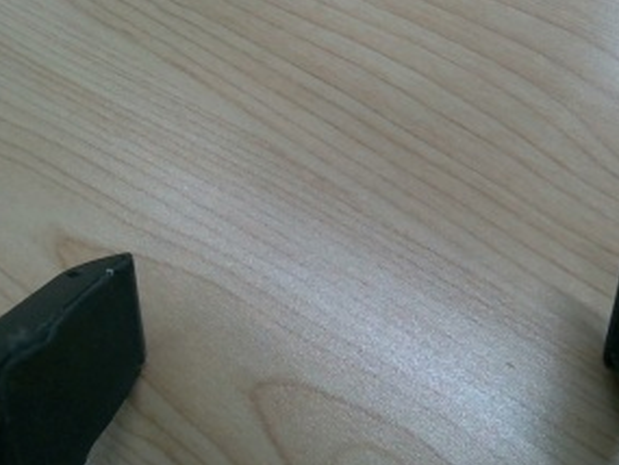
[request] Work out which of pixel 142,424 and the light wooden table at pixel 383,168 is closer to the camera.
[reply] pixel 142,424
